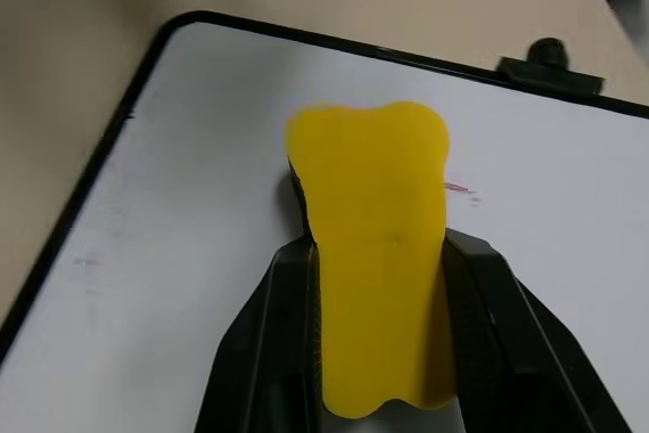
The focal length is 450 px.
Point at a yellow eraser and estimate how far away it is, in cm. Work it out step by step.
Location: (369, 164)
Opposite edges: (366, 110), (379, 406)
Size in the image = sqrt((379 - 366)^2 + (406 - 110)^2) = 296 px
Physical size: about 6.2 cm
Distance from the camera = focal length * physical size / size in the image = 450 * 6.2 / 296 = 9.4 cm
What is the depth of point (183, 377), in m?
0.100
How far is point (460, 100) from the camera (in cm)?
13.2
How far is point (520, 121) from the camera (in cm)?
13.1
